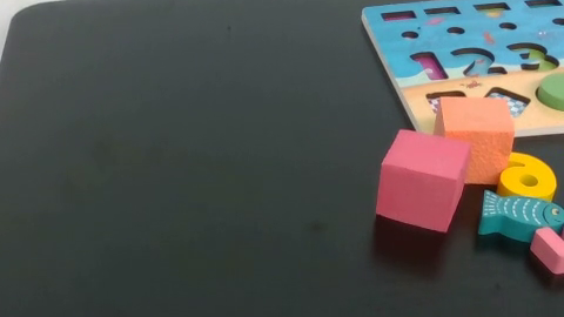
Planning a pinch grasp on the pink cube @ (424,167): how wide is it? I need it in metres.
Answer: 0.037
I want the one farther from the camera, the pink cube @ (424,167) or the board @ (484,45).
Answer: board
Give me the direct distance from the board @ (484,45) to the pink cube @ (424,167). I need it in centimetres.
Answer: 17.1
